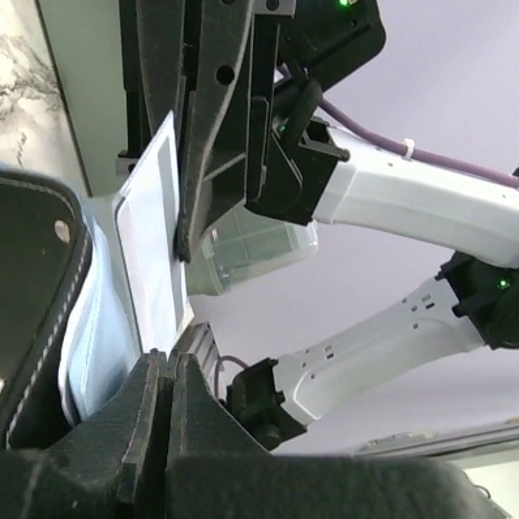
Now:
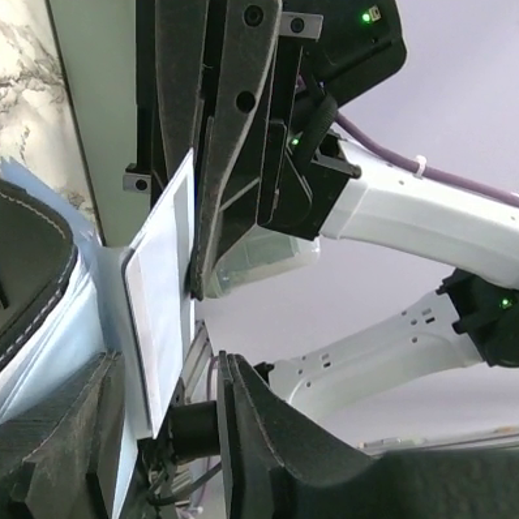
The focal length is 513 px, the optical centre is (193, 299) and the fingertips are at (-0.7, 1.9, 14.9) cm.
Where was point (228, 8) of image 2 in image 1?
out of view
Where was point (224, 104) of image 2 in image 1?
[205, 79]
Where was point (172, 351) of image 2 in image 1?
[165, 312]
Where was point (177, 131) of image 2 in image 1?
[162, 105]
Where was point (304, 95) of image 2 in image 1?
[290, 84]
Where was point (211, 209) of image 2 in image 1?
[196, 176]
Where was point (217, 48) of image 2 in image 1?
[195, 27]
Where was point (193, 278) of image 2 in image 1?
[180, 240]
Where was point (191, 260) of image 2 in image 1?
[177, 223]
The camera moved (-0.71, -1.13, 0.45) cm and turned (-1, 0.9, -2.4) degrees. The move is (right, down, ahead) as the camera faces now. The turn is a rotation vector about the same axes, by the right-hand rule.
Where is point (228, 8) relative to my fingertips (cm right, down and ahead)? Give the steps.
In image 1: out of view, so can't triangulate
Depth by eye ~ 19.6 cm
Right of the camera ~ 1.4 cm
Down from the camera ~ -11.3 cm
Offset = (right, down, depth) - fingertips = (1.4, -11.3, 19.6) - (-0.7, 1.9, 14.9) = (2.1, -13.2, 4.7) cm
Would closing now pinch that exact spot? no
